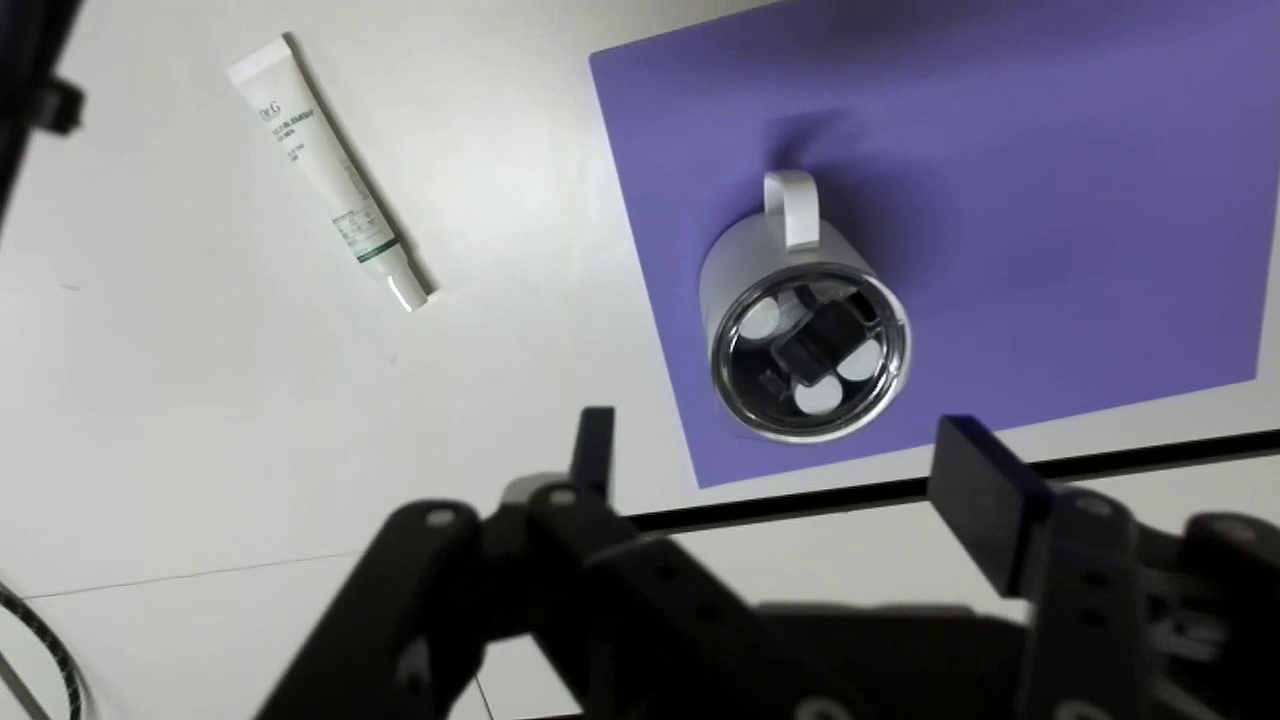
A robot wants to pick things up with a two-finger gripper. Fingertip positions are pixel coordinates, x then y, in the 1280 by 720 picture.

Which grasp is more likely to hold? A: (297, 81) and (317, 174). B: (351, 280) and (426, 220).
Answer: B

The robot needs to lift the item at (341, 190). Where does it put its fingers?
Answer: [[311, 205], [377, 164]]

